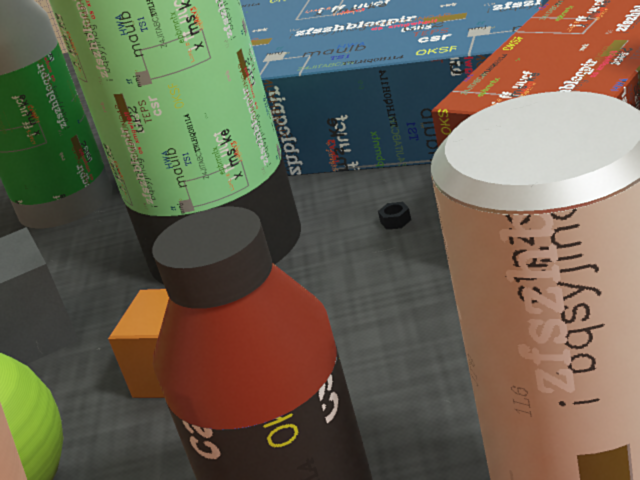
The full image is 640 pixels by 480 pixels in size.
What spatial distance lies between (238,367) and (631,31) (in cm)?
23.7

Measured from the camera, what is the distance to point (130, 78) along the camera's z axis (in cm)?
42.1

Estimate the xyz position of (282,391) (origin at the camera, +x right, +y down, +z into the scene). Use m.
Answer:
(-0.010, 0.040, 0.280)

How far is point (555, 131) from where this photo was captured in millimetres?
241

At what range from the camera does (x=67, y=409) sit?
1.382 ft

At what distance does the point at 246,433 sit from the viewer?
283 mm

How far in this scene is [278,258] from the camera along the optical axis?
1.574 feet

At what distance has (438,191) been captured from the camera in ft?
0.793

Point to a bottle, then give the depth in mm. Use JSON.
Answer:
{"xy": [249, 359], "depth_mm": 276}

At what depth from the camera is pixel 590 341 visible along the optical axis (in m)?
0.239

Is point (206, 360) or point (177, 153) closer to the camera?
point (206, 360)

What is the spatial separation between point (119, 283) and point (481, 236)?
29.5 centimetres

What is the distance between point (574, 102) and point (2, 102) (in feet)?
1.157

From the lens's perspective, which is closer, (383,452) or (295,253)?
(383,452)

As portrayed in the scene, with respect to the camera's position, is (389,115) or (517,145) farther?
(389,115)

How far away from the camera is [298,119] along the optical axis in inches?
20.86

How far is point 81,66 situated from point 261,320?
7.79 inches

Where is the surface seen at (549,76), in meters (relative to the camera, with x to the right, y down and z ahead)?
(0.088, -0.063, 0.403)
